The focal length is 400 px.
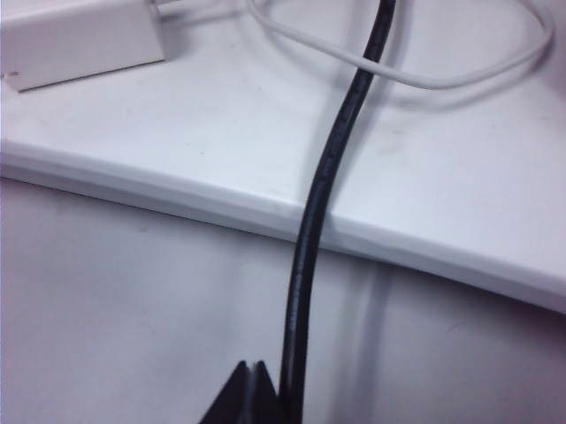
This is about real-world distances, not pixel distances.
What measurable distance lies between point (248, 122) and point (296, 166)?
0.096ft

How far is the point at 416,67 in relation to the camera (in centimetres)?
16.1

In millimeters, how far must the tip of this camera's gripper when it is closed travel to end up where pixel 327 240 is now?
48

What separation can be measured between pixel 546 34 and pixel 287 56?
10.7 cm

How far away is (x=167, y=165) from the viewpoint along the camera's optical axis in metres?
0.141

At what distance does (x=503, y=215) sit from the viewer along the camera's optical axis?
11.8 cm

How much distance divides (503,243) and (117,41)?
0.161m

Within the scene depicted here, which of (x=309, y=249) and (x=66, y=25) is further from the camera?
(x=66, y=25)

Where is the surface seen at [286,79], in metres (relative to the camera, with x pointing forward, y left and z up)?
(0.164, 0.001, 0.053)

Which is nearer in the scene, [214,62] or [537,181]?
[537,181]

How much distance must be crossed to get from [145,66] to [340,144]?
10.1 centimetres

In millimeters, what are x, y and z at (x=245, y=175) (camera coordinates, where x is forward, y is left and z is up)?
(136, 14, 12)

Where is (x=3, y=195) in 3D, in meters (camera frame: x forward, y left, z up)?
(0.184, 0.130, 0.007)

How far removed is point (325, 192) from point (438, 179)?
0.037 m

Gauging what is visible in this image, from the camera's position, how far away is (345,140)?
0.434 feet

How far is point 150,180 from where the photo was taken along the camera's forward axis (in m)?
0.141

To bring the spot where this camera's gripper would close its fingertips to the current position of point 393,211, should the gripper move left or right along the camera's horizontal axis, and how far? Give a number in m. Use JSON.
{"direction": "right", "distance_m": 0.041}

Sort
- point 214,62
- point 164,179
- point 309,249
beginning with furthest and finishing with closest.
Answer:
point 214,62
point 164,179
point 309,249

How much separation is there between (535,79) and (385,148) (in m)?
0.068

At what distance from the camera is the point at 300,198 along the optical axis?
0.129 metres

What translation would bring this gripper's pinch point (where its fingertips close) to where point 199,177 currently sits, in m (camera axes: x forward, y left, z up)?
(0.041, 0.021, 0.048)

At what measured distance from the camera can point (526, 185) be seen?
0.407 ft

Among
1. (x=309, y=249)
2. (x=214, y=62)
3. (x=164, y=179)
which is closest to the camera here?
(x=309, y=249)

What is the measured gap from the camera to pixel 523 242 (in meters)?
0.113

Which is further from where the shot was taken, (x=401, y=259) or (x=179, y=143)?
(x=179, y=143)

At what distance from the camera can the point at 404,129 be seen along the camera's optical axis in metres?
0.142
